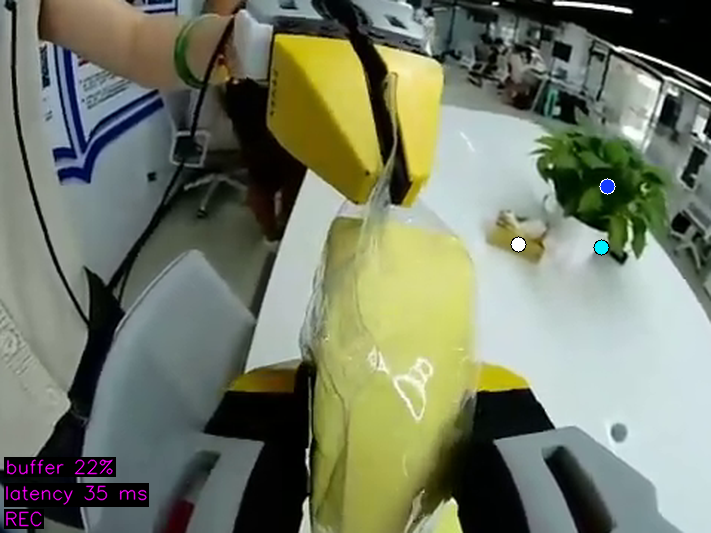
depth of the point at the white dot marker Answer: About 636 mm
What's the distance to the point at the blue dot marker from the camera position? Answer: About 452 mm
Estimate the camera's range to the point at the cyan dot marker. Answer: About 675 mm
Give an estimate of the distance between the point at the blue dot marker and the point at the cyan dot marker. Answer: About 312 mm
